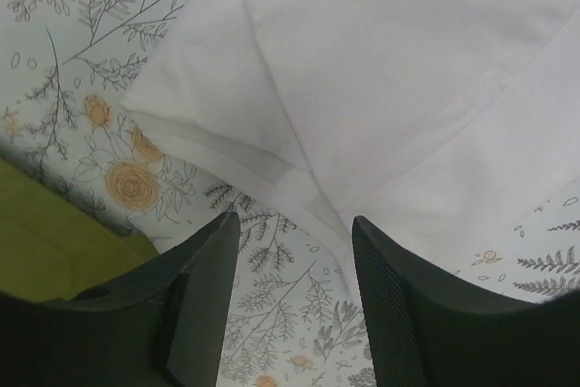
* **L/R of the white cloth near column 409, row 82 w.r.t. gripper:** right
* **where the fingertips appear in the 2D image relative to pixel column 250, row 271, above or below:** above
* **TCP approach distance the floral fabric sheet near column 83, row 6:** 13.7 centimeters
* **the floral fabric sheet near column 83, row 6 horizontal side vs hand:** left
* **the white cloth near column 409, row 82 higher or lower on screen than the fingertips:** higher
